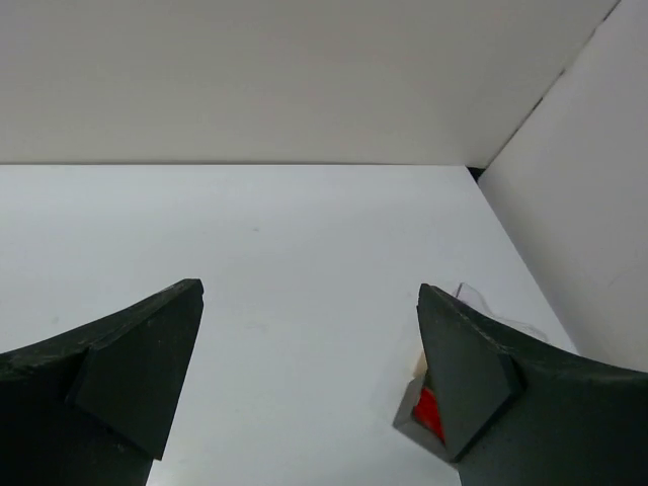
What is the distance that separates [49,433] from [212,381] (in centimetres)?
45.8

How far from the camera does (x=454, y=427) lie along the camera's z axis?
10.7 cm

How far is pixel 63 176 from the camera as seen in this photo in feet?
1.949

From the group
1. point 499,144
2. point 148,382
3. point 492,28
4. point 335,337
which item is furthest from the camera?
point 499,144

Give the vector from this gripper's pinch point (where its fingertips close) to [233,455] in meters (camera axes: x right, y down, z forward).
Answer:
(-0.099, 0.225, 0.308)

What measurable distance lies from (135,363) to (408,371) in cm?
53.5

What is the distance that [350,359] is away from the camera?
56.6cm

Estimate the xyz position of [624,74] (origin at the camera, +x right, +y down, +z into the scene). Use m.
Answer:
(0.491, -0.282, 0.644)

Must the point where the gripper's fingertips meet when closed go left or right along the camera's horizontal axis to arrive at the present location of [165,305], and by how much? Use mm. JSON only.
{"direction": "left", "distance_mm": 40}

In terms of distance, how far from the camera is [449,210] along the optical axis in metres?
0.807

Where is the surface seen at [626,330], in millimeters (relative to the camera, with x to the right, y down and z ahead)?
(519, 144, 675)

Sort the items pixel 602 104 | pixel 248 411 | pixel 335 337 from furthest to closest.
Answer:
pixel 602 104 > pixel 335 337 > pixel 248 411

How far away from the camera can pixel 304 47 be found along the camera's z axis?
0.563 m

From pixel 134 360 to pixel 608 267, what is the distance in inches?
31.95

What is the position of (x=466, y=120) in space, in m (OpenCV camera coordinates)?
(0.285, -0.251, 0.792)

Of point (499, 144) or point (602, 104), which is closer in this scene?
point (602, 104)

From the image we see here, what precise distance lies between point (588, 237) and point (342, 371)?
0.527 m

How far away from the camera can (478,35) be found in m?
0.626

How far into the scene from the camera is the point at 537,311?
72.2cm

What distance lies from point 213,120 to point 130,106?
0.395 ft

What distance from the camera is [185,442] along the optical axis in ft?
1.477

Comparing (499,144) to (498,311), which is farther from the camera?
(499,144)

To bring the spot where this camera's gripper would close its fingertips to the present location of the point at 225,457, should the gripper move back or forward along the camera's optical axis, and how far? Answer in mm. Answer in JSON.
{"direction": "forward", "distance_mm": 305}

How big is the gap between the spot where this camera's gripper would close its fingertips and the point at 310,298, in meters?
0.457

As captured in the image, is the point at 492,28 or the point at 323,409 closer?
the point at 323,409

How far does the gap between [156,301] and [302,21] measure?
0.521 meters

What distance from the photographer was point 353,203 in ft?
2.428
